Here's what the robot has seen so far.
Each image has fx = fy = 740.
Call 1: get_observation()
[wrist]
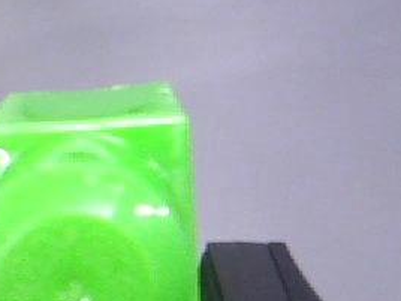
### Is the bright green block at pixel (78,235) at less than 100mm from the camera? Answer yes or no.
Yes.

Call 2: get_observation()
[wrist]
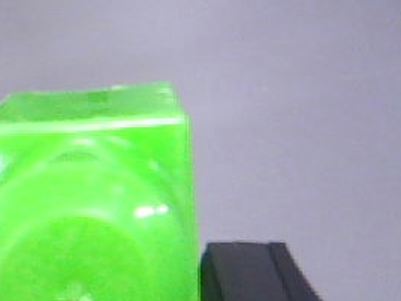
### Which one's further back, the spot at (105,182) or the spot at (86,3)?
That's the spot at (86,3).

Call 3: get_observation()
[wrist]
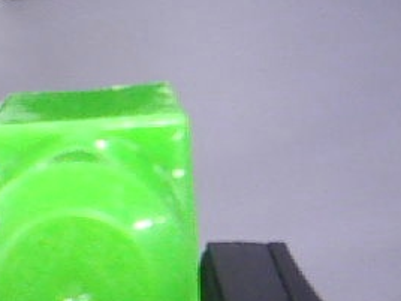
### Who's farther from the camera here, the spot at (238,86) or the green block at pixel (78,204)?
I think the spot at (238,86).

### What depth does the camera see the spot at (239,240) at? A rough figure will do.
Its depth is about 1537mm.

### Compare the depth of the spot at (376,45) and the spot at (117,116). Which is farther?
The spot at (376,45) is deeper.

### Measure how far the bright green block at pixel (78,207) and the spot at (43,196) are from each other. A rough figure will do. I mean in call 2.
About 5mm.

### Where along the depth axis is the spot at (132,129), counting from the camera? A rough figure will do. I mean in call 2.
Depth: 99mm.

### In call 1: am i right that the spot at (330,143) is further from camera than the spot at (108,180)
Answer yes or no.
Yes.

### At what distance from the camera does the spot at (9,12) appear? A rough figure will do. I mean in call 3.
Depth: 2079mm.

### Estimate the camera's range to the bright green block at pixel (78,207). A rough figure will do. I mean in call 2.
84mm from the camera.

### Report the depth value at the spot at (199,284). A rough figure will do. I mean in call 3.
110mm.

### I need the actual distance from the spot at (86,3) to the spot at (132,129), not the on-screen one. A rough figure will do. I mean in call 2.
About 2051mm apart.

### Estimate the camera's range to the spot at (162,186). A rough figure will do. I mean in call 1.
The depth is 97mm.

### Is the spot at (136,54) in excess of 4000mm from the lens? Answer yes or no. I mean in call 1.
No.

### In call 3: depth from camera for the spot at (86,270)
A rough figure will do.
86mm or so.

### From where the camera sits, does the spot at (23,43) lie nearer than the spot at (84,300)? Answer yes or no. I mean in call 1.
No.

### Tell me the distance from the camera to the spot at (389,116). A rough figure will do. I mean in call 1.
Approximately 1783mm.

